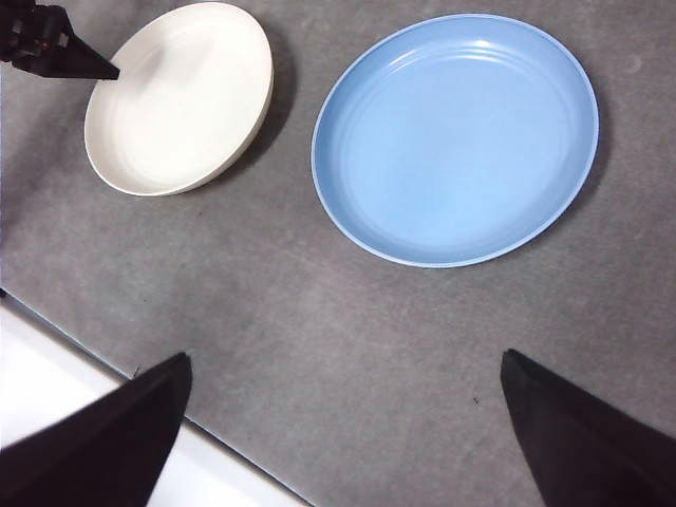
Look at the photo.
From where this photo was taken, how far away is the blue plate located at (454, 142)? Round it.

36 cm

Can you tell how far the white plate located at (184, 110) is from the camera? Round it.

46 cm

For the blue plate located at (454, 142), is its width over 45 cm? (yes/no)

No

